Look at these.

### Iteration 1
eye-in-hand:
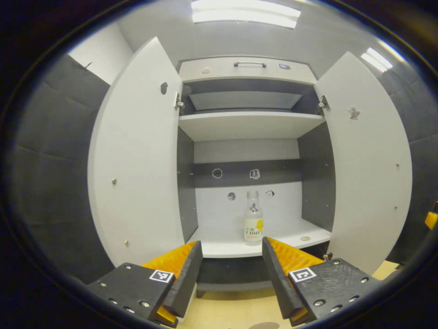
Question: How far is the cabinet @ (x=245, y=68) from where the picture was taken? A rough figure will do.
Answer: 404 mm

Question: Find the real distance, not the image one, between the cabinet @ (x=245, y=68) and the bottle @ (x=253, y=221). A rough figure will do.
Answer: 580 mm


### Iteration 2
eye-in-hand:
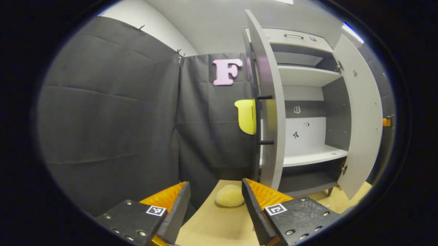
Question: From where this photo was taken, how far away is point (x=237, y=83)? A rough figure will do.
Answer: 998 mm

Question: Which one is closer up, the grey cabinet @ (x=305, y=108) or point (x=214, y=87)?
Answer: The grey cabinet @ (x=305, y=108)

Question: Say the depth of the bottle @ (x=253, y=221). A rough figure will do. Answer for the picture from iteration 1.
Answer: 402 mm

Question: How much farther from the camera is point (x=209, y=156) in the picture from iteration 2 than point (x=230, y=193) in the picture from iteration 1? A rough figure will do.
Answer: 338 mm

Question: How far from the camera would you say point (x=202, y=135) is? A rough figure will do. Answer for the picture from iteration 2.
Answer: 992 mm

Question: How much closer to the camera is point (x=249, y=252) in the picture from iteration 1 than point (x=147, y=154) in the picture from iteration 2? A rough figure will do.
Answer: 314 mm

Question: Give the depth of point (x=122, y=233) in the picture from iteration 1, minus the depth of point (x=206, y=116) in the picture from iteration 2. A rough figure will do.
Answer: -859 mm

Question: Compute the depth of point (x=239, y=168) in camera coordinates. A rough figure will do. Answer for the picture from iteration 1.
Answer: 648 mm

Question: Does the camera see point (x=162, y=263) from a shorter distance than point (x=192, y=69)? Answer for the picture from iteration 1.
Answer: Yes

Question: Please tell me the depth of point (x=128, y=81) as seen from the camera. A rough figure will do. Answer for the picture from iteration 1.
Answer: 160 mm

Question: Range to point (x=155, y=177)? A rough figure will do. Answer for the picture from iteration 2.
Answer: 680 mm

